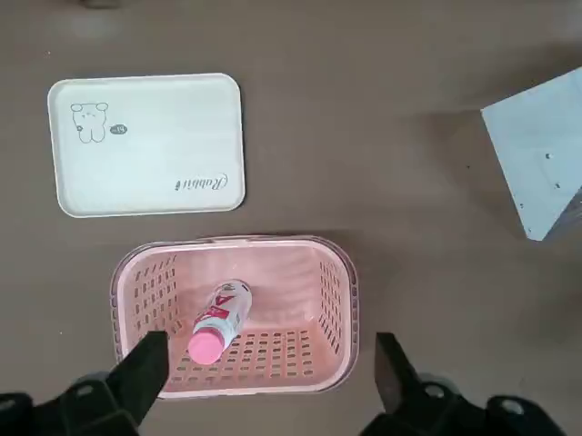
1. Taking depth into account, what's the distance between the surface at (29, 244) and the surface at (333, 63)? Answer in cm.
58.8
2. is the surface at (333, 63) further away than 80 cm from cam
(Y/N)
N
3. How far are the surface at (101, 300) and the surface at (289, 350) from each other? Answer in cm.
33.3
